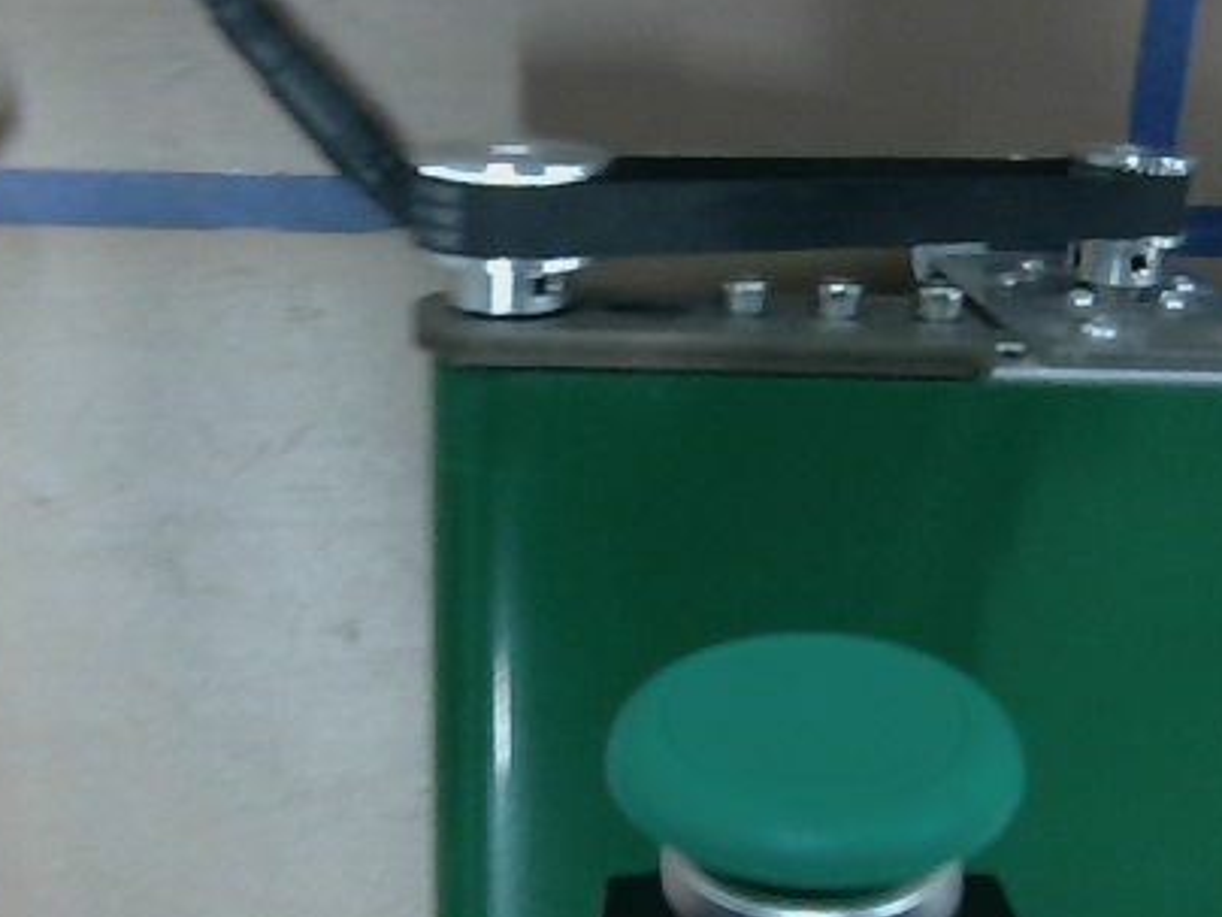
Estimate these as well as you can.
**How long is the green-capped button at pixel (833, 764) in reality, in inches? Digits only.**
1.5

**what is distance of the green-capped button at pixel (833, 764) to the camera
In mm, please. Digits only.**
122

